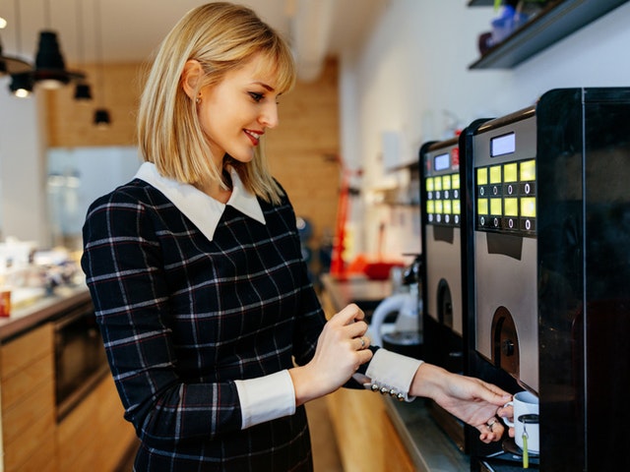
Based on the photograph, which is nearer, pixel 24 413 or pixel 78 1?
pixel 24 413

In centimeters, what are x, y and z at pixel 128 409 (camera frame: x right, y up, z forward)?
(-29, -27, 97)

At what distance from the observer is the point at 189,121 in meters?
1.12

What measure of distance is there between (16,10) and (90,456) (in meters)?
3.83

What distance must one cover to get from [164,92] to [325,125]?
6608 mm

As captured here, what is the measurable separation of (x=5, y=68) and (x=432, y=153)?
2.39m

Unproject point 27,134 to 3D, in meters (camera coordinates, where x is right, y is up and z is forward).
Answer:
(-3.30, 1.17, 7.14)

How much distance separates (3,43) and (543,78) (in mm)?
6071

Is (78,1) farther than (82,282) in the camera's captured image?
Yes

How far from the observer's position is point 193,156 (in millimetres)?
1127

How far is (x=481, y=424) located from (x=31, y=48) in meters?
6.84

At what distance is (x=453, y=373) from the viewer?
1.18 metres

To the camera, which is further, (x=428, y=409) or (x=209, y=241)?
(x=428, y=409)

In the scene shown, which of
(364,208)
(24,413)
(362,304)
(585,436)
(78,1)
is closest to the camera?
(585,436)

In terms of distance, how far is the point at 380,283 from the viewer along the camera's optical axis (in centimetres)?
362

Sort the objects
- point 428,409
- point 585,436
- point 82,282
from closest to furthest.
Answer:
point 585,436, point 428,409, point 82,282

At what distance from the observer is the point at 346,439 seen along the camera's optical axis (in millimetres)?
2805

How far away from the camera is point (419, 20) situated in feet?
12.2

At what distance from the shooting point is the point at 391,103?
477cm

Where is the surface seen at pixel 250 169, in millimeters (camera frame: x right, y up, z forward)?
(-138, 142, 1330)

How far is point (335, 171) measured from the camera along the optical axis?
25.0 ft

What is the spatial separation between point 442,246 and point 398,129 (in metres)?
3.44

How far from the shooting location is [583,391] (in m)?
0.81
